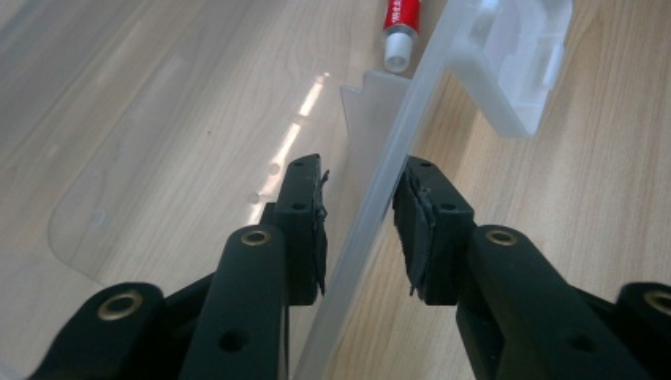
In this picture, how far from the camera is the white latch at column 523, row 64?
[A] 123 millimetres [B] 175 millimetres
A
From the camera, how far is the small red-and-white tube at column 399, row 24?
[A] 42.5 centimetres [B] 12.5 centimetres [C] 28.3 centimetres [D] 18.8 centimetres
D
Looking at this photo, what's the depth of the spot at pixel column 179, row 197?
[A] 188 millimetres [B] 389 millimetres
A
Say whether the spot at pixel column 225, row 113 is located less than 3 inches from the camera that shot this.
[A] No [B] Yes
A
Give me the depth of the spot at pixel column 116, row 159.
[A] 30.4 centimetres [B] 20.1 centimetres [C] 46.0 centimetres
B
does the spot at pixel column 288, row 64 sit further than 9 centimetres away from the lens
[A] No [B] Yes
B
